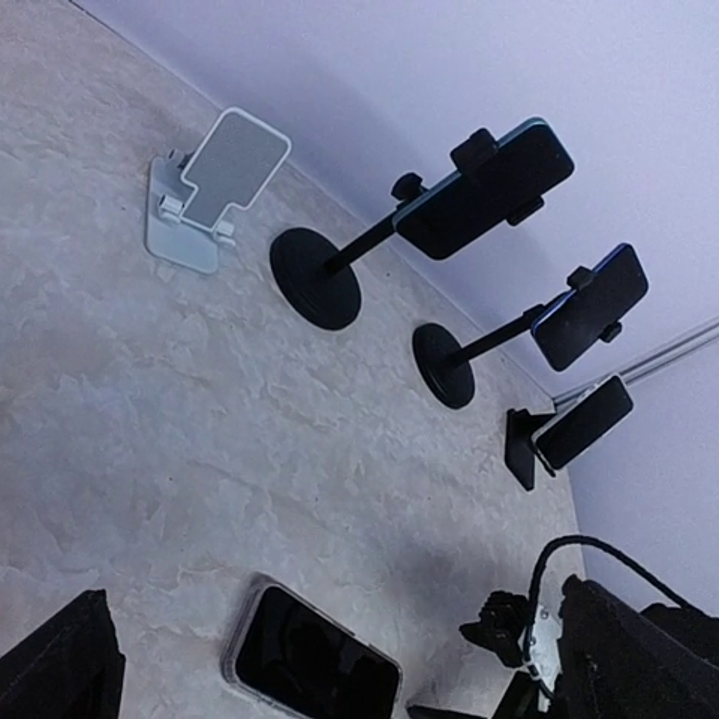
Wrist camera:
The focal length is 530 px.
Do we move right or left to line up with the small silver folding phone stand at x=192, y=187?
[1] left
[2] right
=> 1
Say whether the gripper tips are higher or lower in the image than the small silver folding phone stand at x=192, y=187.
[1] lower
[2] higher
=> 1
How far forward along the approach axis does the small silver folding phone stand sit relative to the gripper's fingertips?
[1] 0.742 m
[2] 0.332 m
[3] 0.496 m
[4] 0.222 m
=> 2
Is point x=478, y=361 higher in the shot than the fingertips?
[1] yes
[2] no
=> 1
